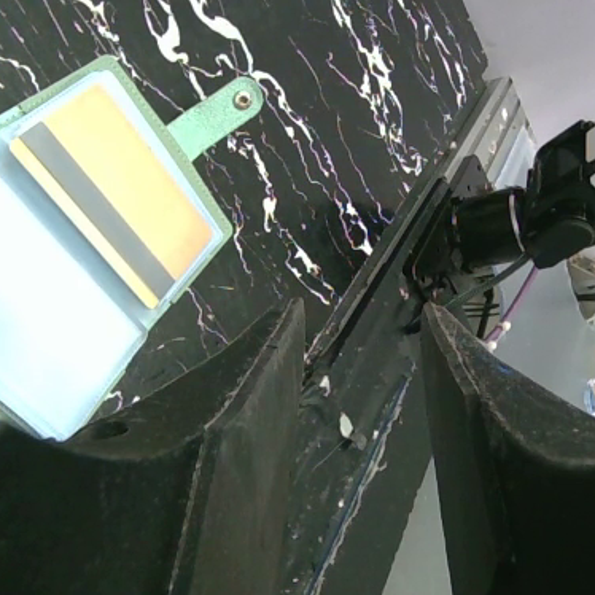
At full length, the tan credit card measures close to 3.4 inches.
